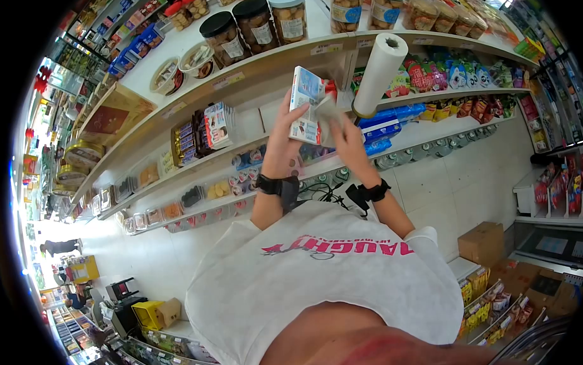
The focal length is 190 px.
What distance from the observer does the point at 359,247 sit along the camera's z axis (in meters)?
0.306

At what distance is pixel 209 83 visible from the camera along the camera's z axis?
1.659ft

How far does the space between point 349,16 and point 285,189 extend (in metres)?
0.512

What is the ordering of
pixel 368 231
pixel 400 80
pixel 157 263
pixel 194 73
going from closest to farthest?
pixel 368 231 → pixel 194 73 → pixel 400 80 → pixel 157 263

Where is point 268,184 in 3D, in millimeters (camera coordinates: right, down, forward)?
(-48, 5, 403)

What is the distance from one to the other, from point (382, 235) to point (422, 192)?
58.50 inches

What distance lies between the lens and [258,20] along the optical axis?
36.3 centimetres

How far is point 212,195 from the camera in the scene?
118.0 cm

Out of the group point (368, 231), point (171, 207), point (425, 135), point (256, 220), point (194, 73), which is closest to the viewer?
point (368, 231)

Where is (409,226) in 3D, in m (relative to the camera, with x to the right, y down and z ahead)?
(0.278, 0.106, 0.392)

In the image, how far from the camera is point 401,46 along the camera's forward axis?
0.908ft

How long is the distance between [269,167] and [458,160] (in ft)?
6.081

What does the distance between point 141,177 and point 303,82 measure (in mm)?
1014

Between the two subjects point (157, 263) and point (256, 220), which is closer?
point (256, 220)

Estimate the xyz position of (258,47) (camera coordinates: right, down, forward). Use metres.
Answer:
(-0.108, -0.400, 0.469)

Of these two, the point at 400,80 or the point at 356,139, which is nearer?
the point at 356,139

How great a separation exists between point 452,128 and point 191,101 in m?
1.635

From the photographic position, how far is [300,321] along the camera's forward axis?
0.538 feet

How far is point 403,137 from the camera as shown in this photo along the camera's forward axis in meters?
1.094

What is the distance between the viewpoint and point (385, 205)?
40.5cm

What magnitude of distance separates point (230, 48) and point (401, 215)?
612mm

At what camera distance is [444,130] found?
106.4cm
